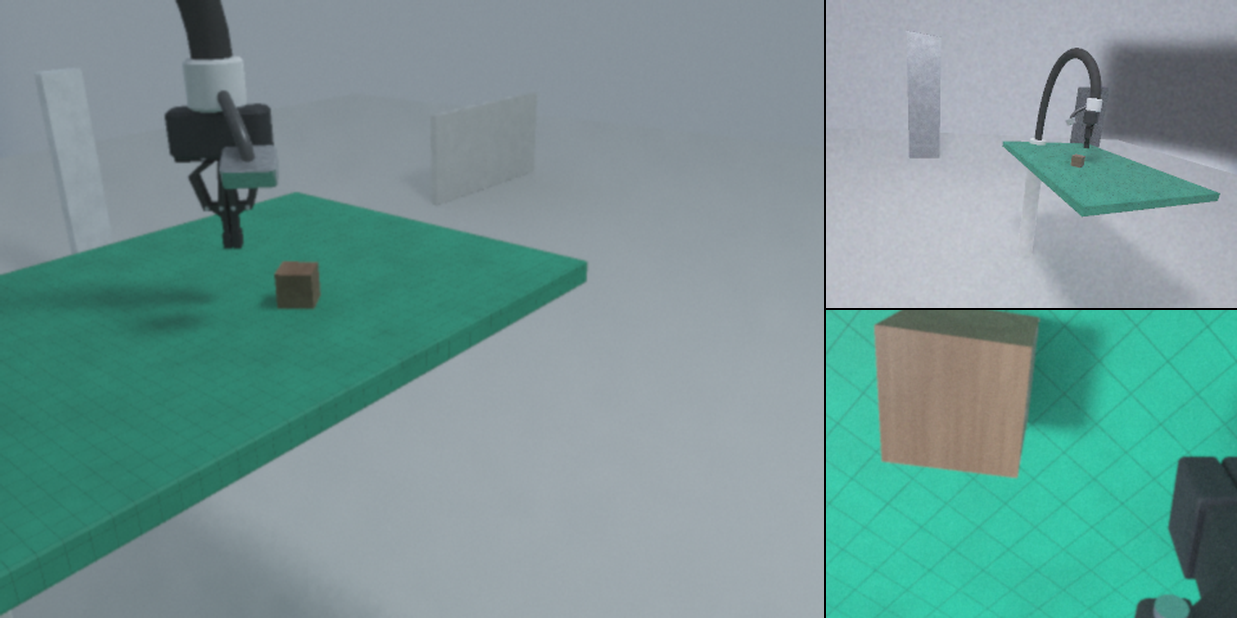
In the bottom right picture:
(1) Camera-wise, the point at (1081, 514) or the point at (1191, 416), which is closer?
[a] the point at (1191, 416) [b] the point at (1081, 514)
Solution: [a] the point at (1191, 416)
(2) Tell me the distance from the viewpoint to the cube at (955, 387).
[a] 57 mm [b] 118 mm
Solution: [b] 118 mm
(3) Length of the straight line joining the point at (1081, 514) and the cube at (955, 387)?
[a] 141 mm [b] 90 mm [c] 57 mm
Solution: [b] 90 mm
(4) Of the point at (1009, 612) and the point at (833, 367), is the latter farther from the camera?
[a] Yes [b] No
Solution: [b] No
